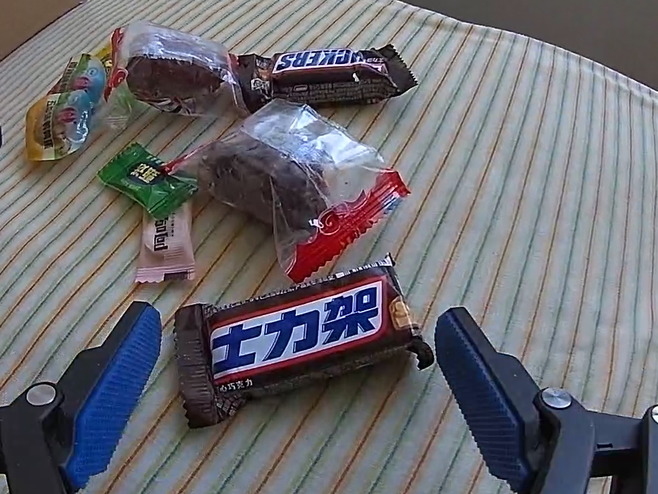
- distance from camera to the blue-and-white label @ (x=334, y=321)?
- About 11.5 cm.
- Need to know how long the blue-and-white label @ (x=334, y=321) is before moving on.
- About 5.1 cm.
